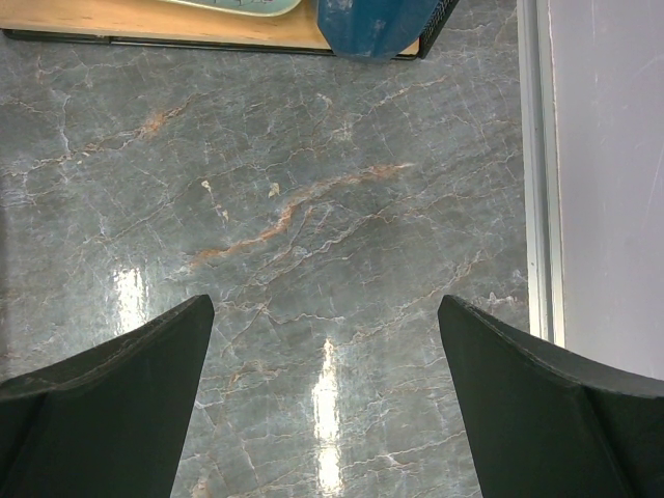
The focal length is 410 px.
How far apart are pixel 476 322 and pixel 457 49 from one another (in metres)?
0.253

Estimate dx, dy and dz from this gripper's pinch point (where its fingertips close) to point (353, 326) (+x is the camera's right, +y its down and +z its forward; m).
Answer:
(0.018, 0.034, 0.142)

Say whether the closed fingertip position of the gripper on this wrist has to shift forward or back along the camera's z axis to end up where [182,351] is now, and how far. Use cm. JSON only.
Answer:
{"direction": "back", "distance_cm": 2.9}

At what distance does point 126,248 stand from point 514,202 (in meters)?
0.281

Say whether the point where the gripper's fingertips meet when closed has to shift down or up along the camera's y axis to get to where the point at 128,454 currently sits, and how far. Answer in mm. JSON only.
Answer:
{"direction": "down", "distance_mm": 25}

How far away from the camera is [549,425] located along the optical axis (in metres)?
0.077

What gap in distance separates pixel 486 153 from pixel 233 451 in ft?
0.924

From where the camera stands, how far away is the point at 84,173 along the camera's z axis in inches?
11.04

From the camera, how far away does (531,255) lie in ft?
0.982

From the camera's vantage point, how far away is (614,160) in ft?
0.915

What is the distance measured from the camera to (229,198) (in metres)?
0.286

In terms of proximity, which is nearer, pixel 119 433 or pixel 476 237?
pixel 119 433

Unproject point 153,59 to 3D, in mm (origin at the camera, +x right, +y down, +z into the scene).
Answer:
(-125, -134, 284)

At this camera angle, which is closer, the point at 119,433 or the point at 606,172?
the point at 119,433

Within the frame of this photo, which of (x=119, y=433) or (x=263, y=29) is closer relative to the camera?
(x=119, y=433)

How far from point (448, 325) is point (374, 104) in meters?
0.201

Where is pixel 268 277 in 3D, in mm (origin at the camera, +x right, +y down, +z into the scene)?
(-44, 19, 287)

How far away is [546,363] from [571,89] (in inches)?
12.07

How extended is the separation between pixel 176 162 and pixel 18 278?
5.33 inches

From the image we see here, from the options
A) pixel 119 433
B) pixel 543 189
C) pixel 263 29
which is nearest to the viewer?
pixel 119 433

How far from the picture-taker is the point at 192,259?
0.933 feet

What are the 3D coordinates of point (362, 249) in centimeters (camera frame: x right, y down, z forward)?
(2.3, 0.0, 29.1)

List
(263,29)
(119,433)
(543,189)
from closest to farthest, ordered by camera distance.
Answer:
(119,433)
(263,29)
(543,189)

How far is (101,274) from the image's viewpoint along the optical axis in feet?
0.920

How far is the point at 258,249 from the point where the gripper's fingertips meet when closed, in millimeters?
148

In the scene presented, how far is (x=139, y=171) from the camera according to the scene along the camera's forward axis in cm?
28.3

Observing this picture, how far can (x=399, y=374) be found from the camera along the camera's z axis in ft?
0.959
